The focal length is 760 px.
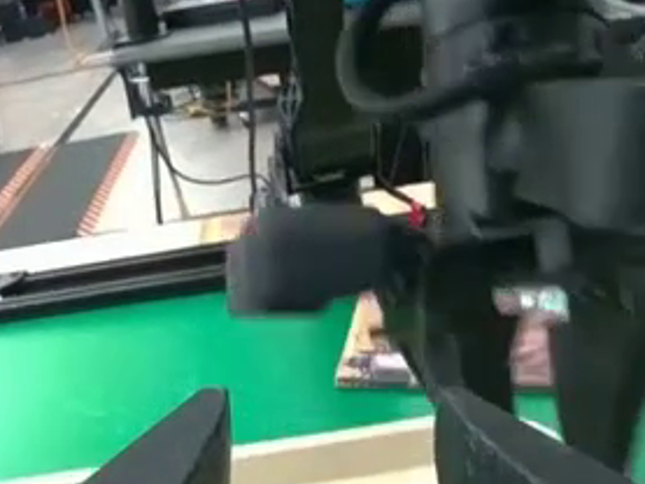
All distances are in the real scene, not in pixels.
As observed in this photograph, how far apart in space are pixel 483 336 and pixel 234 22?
0.95 m

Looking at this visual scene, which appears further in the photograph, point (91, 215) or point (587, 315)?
point (91, 215)

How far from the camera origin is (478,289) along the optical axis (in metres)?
0.22

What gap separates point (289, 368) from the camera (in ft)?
1.86

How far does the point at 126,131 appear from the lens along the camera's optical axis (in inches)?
154.69

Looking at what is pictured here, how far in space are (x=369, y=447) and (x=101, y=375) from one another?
0.759 feet

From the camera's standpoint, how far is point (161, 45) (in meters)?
1.04

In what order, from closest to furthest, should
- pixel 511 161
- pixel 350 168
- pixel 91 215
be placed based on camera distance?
pixel 511 161 < pixel 350 168 < pixel 91 215

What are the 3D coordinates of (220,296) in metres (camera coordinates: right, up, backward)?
(-0.094, -0.050, -0.675)

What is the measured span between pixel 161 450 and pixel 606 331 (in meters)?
0.18

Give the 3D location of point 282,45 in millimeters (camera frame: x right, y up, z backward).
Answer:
(-55, 257, -1007)

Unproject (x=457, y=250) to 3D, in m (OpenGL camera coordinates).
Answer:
(0.038, -0.003, -0.222)

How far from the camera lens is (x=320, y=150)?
0.63m

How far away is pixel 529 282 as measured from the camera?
22.9 cm

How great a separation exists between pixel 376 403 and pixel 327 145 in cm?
22.1

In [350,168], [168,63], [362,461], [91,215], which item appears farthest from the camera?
[91,215]

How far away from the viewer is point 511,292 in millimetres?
235

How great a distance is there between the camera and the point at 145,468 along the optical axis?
0.247ft

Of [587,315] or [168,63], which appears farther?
[168,63]

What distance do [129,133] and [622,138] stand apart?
12.929 feet

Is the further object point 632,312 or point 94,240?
point 94,240

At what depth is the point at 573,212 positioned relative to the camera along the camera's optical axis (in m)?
0.19

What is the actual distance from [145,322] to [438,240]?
47.4 centimetres
